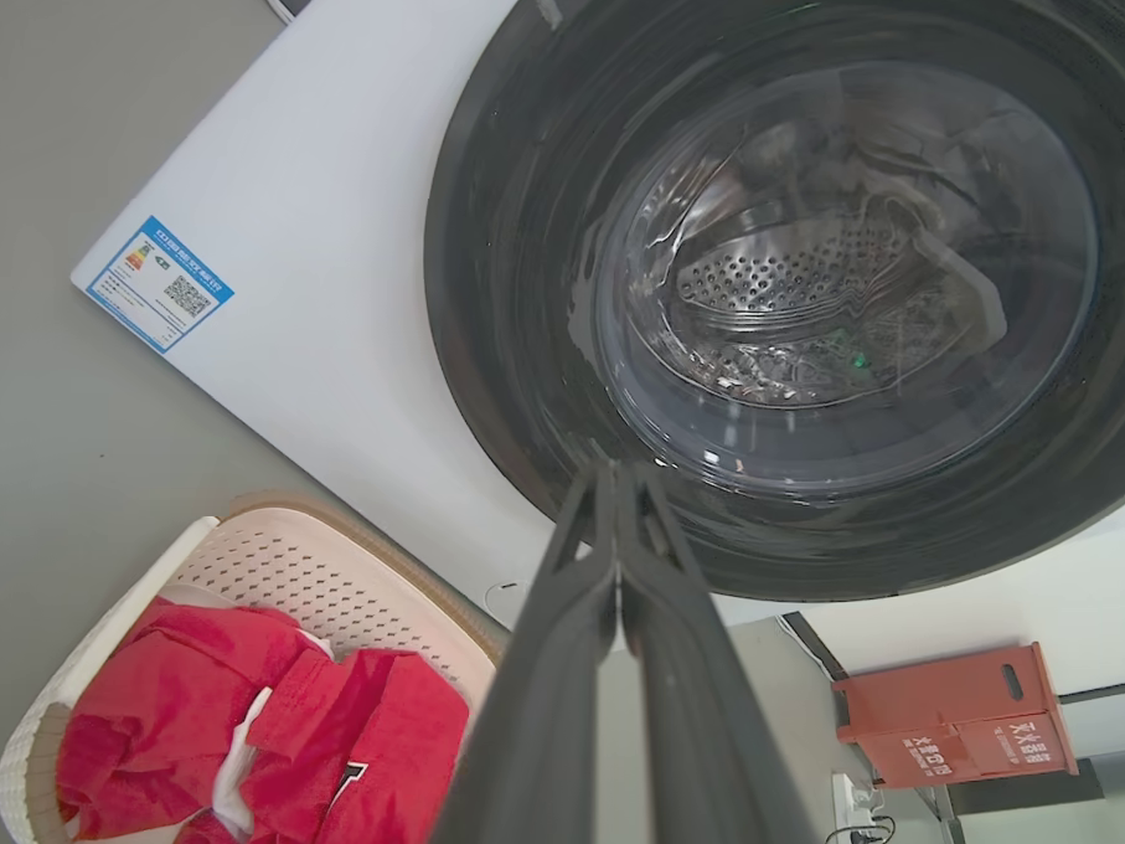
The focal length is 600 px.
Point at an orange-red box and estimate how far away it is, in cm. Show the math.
Position in the image: (948, 713)
Endpoints: (838, 730), (1059, 708)
Size in pixels = sqrt((1059 - 838)^2 + (730 - 708)^2) = 222 px
True size ≈ 46.7 cm
Distance from the camera = focal length * true size / size in pixels = 600 * 46.7 / 222 = 126.2 cm
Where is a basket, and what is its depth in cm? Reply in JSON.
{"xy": [268, 570], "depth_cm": 41.4}
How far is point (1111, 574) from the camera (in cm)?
119.7
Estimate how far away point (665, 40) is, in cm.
27.8
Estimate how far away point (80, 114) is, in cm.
49.3
